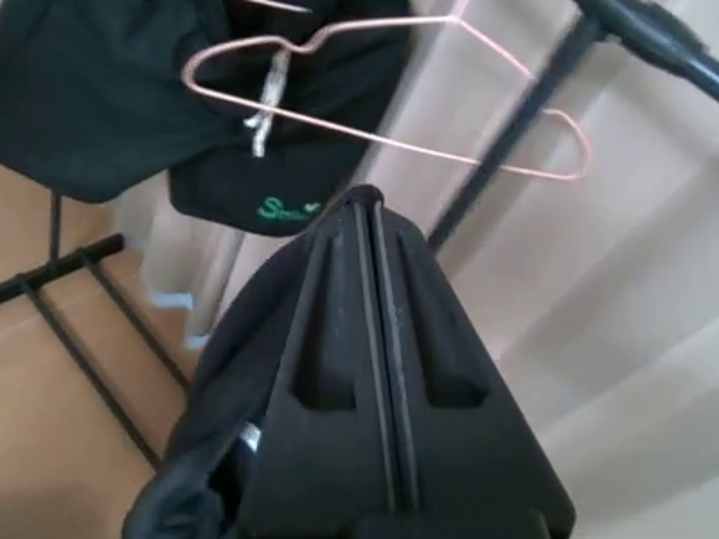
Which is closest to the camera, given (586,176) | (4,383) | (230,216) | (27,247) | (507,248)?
(586,176)

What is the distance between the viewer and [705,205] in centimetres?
64.5

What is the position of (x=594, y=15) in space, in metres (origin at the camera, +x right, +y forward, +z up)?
(0.163, 0.410, 0.177)

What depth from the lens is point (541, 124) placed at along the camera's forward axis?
690 millimetres

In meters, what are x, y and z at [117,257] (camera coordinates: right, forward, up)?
(-0.641, 1.530, 0.030)

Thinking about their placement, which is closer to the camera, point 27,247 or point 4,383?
point 4,383

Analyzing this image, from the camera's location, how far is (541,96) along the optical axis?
0.463 metres

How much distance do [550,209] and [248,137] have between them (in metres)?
0.401

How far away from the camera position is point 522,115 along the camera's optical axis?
0.482 meters

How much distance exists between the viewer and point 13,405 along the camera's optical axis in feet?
4.038

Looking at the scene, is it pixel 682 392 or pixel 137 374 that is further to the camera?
pixel 137 374

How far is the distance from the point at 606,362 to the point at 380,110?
1.452 feet

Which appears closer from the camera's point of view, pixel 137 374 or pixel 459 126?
pixel 459 126

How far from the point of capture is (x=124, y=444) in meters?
1.263

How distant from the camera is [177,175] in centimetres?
86.5

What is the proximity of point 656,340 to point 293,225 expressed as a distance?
1.770ft

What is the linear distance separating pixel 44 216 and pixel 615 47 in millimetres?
1454

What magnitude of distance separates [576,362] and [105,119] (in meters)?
0.703

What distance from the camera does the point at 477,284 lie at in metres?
0.823

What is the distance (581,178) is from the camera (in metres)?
0.671

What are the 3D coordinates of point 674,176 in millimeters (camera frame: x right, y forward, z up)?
(351, 666, 103)

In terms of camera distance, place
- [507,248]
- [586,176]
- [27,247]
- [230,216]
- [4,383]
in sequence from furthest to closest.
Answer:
[27,247] → [4,383] → [230,216] → [507,248] → [586,176]

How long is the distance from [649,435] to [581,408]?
0.086m
